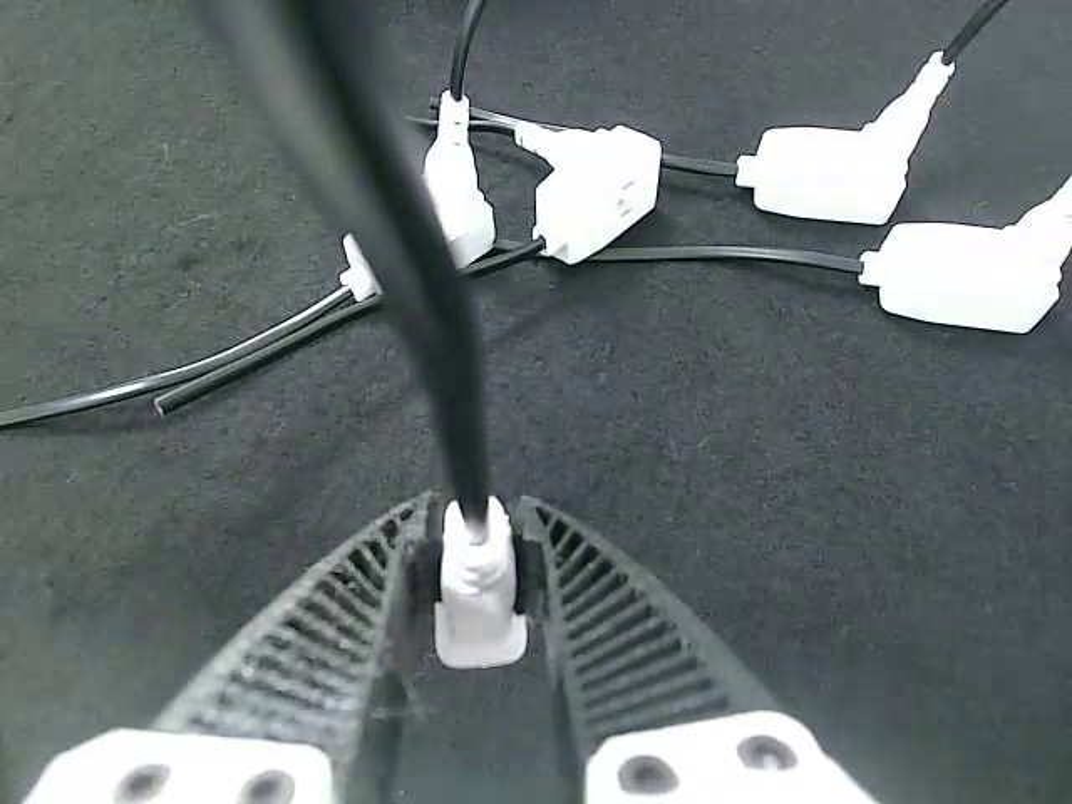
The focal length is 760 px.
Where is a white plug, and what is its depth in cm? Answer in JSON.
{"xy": [473, 610], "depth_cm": 12.0}
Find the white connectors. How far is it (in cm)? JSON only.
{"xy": [831, 166], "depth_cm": 26.4}
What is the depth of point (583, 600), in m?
0.10
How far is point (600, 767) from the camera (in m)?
0.07
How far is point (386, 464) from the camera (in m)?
0.24
